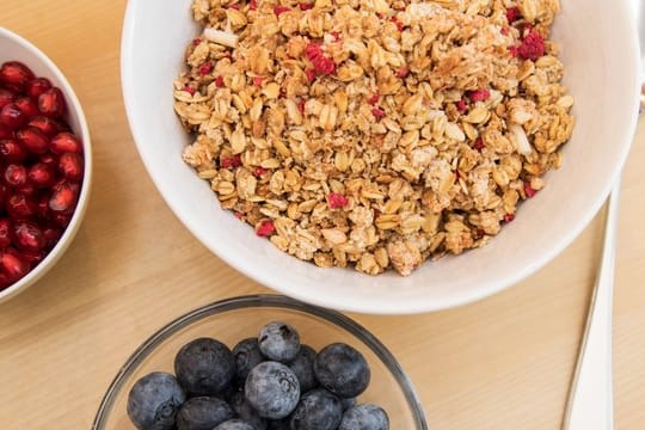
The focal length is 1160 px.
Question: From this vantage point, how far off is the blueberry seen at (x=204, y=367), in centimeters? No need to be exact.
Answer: It's about 32 centimeters away.

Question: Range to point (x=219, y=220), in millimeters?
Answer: 314 millimeters.

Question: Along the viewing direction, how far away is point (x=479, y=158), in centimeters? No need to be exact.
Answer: It's roughly 31 centimeters from the lens.

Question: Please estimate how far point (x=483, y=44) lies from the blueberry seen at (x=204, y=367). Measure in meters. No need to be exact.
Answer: Roughly 0.12 meters in a straight line.

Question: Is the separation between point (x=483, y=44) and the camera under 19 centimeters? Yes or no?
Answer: No

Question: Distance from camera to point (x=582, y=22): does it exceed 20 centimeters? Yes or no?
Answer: Yes

